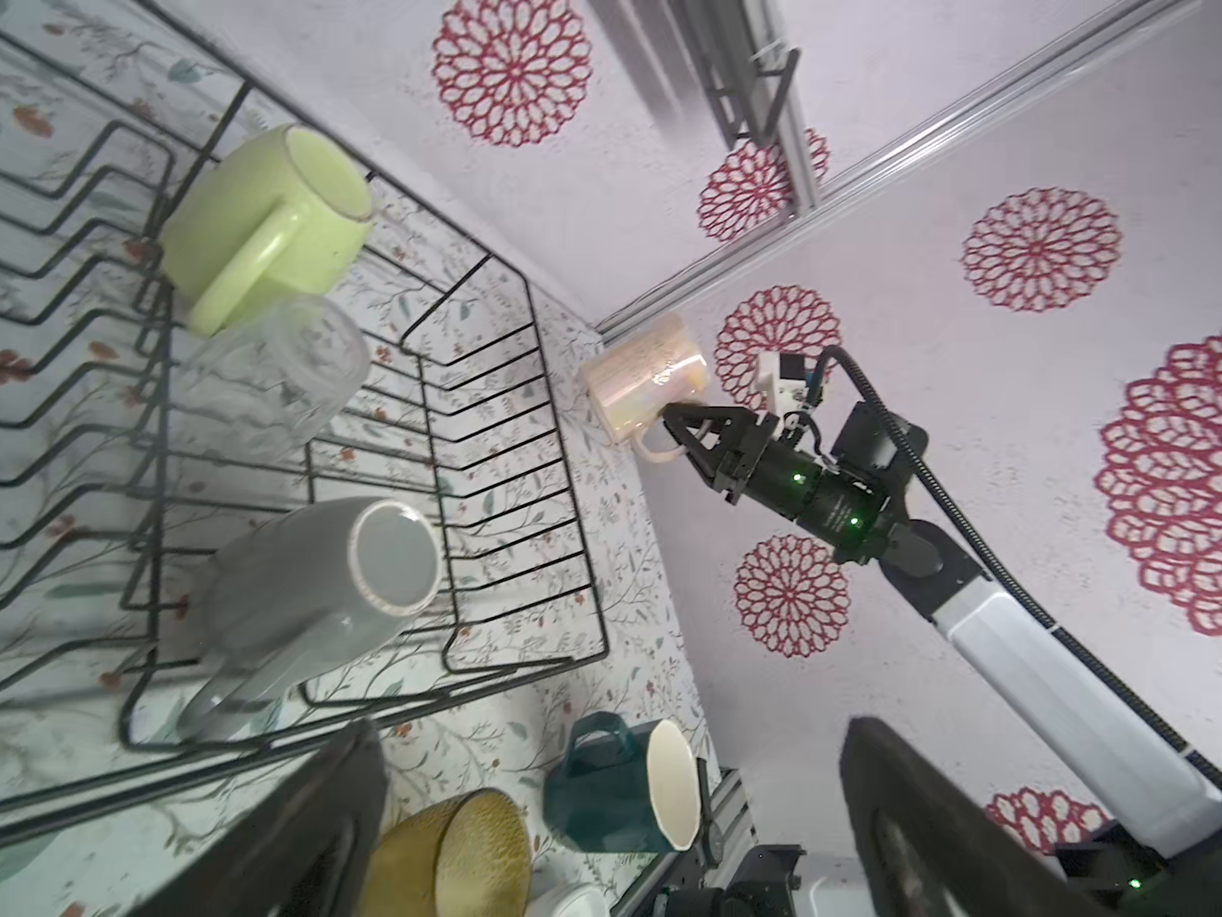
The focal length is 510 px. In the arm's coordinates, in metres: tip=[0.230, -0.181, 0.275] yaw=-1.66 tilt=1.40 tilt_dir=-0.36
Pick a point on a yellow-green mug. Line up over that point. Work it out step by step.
Yellow-green mug: pixel (263, 234)
Spot straight below the gripper: (49, 873)
Offset right in the picture ≈ -0.094 m (measured parallel to the ground, though from here the point appears right of the landing spot)
Offset up in the picture ≈ 0.233 m
Picture right, in the arm's axes = (cos(yaw), sin(yaw)) = (cos(-1.66), sin(-1.66)) = (-0.089, -0.996)
Picture up, in the arm's axes = (-sin(yaw), cos(yaw)) = (0.996, -0.089)
Move = offset right × picture right + offset up × picture up = -0.094 × (-0.089, -0.996) + 0.233 × (0.996, -0.089) = (0.240, 0.073) m
Goal = tip + move = (0.230, -0.181) + (0.240, 0.073) = (0.470, -0.108) m
Length of the move = √(0.240² + 0.073²) = 0.251 m
Lined up before moving (within 0.02 m)? 0.251 ≥ 0.02, so no
